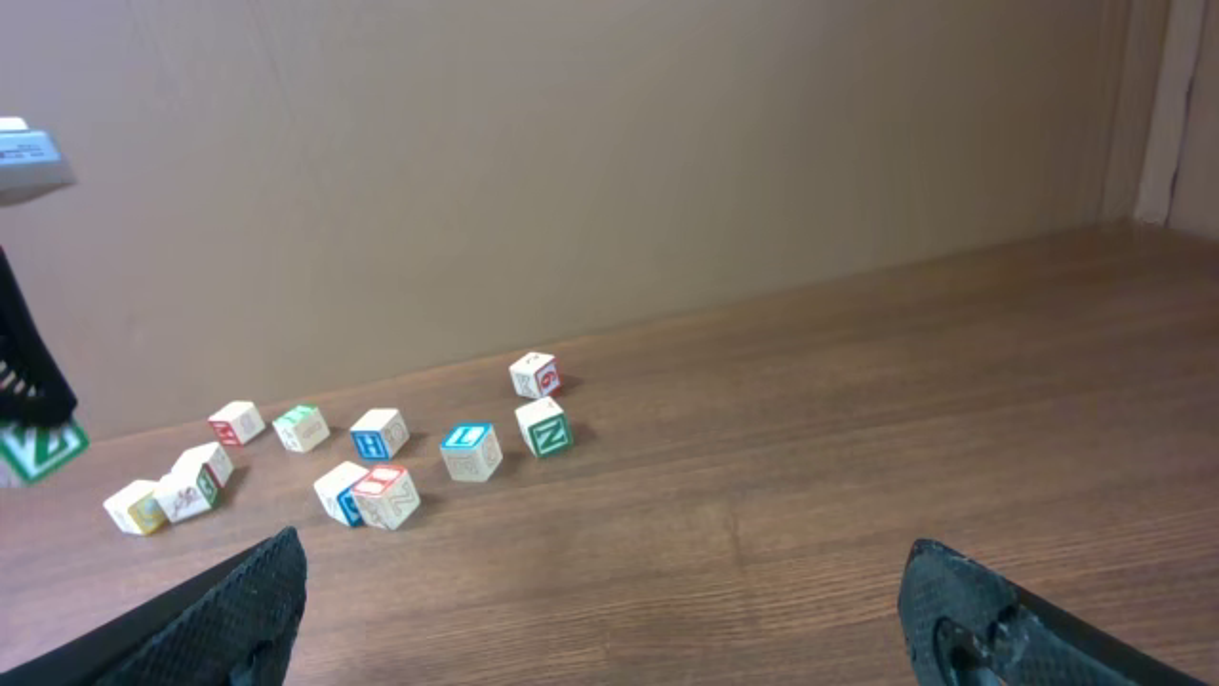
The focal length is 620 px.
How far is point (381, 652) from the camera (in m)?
0.325
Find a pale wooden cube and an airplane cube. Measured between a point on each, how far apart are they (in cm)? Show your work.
Pale wooden cube: pixel (332, 486), depth ≈ 42.7 cm
Airplane cube: pixel (471, 454), depth ≈ 43.6 cm
Gap across the image ≈ 9.8 cm
Depth gap = 43.6 − 42.7 = 0.9 cm
Straight-line distance = √(gap across the image² + depth gap²) = √(9.8² + 0.9²) = 9.8 cm
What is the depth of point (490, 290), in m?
0.628
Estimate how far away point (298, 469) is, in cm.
51.6
